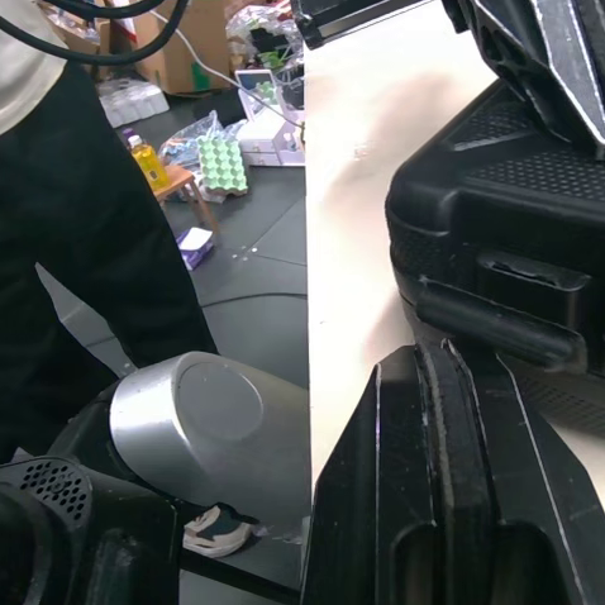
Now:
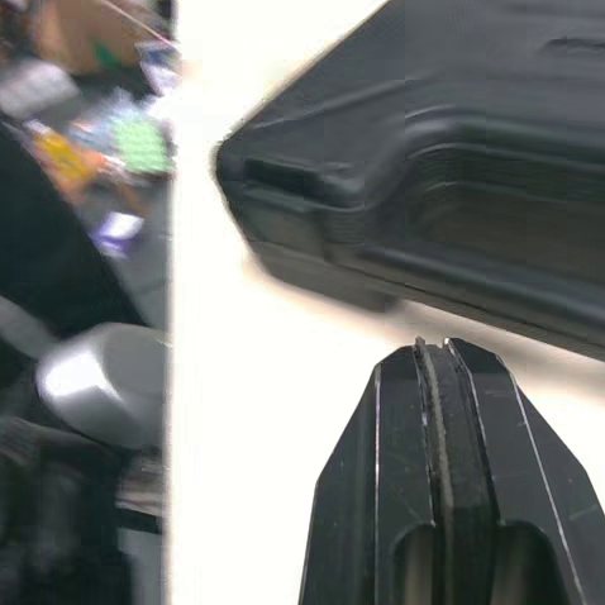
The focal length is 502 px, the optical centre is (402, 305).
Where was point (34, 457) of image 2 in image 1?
[84, 514]
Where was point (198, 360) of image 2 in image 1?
hidden
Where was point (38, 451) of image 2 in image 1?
[89, 505]
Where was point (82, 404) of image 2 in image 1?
[148, 445]
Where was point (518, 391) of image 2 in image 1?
on the gripper
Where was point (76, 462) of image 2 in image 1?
[134, 523]
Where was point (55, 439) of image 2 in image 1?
[113, 491]
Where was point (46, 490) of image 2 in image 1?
[95, 561]
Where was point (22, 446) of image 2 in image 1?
[75, 497]
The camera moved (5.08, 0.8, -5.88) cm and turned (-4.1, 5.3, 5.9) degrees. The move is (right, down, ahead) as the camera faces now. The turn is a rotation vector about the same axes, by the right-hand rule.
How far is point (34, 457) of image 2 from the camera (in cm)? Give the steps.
Same point in image 1: (84, 514)
Lens distortion: small
Corrected for the turn = (84, 514) rotated by (4.1, -5.3, -5.9) degrees = (49, 519)
Disparity in y = 519 - 457 = 62 px
Pixels from centre = 519 - 305 = 214 px
Depth = (focal length · move down - pixels from centre · move ahead) / disparity = (502 · 0.8 - 214 · (-5.88)) / 62 = (401.6 - (-1258.32)) / 62 = 1659.92 / 62 = 26.8 cm
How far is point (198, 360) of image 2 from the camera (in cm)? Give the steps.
Same point in image 1: hidden, so can't triangulate
Estimated depth ≈ 18.9 cm
